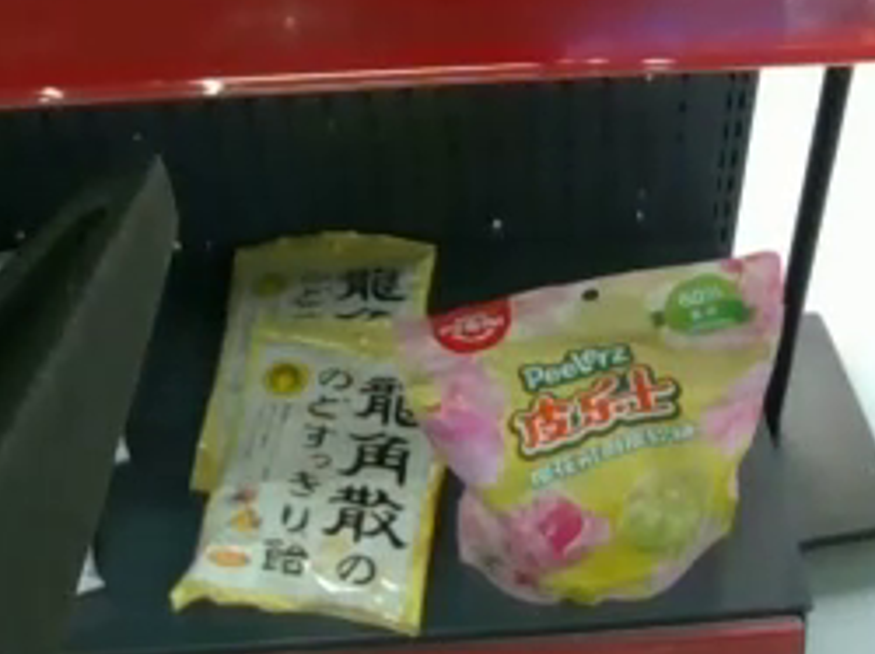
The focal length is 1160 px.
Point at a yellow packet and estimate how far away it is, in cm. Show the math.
Pixel: (327, 487)
Edge pixels: (227, 460), (436, 485)
Span in pixels = √((436 - 227)² + (485 - 460)²) = 210 px
Actual span ≈ 11.9 cm
Distance = focal length × actual span / span in pixels = 1160 × 11.9 / 210 = 65.7 cm
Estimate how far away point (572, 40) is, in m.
0.310
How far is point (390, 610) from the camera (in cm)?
60.6
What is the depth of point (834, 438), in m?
1.338
